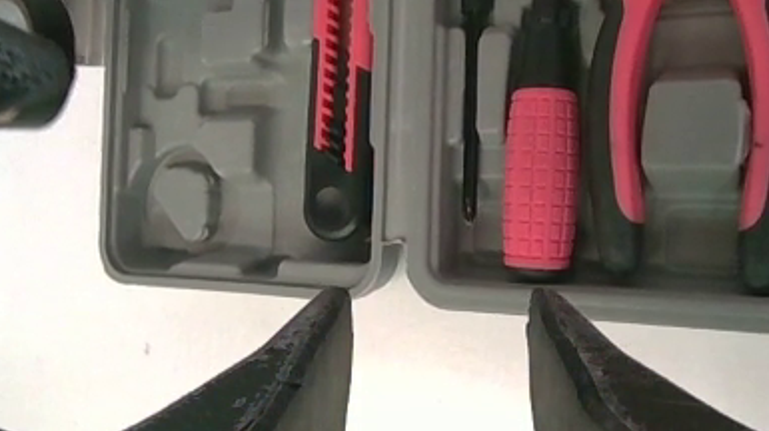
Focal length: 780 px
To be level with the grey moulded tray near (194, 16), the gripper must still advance 16.5 cm.
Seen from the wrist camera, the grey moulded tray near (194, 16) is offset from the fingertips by 9.4 cm to the left.
